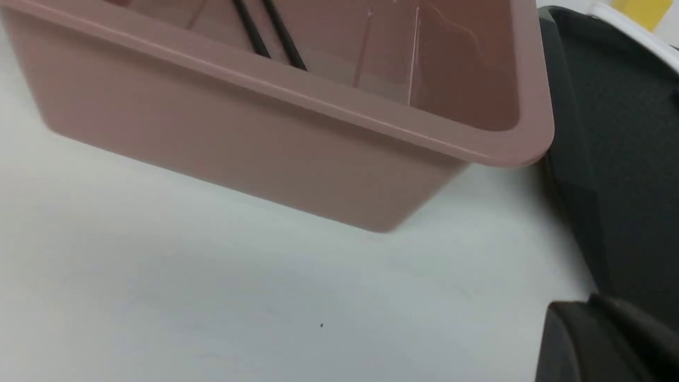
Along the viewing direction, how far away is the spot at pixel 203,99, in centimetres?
22.4 cm.
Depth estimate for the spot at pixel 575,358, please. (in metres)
0.097 m.
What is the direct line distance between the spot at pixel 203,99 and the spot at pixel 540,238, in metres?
0.189 m.
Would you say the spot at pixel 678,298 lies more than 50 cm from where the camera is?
No.
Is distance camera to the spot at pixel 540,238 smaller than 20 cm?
No.
